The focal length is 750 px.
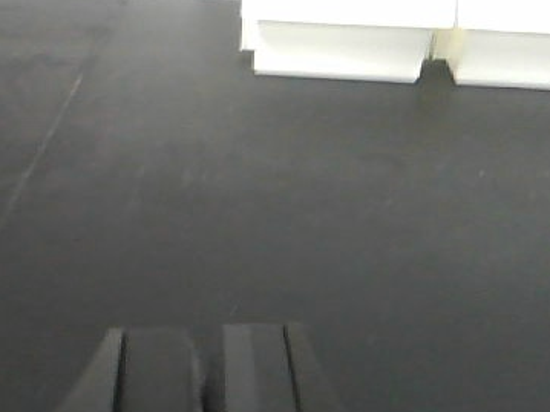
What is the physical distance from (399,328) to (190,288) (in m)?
0.10

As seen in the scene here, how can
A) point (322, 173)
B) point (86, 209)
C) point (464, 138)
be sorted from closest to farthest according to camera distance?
point (86, 209)
point (322, 173)
point (464, 138)

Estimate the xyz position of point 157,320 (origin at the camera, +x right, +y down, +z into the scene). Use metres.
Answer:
(-0.055, 0.054, 0.350)

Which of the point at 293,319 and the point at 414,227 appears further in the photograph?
the point at 414,227

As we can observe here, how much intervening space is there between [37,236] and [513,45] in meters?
0.38

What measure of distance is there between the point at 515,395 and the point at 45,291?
8.54 inches

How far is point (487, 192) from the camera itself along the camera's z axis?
475 mm

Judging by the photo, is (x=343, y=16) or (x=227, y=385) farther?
(x=343, y=16)

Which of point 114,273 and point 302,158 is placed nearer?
point 114,273

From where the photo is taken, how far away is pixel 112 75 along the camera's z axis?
1.907 ft

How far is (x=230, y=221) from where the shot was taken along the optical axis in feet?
1.39

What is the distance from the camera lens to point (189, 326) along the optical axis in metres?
0.35

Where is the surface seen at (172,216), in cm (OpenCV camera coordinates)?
(-5.8, 0.6, 42.3)

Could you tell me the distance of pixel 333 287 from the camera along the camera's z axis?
15.11 inches

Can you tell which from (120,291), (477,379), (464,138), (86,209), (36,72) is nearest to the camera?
(477,379)

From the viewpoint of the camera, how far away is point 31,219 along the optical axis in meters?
0.41

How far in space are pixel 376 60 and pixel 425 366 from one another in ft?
1.02

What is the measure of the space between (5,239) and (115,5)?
0.39 metres

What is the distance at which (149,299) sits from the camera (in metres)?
0.36

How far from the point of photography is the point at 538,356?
35.8 centimetres

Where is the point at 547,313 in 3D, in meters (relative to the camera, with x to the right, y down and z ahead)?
(0.131, 0.052, 0.384)

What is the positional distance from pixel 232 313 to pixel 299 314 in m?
0.03

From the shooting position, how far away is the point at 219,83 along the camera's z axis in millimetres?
582
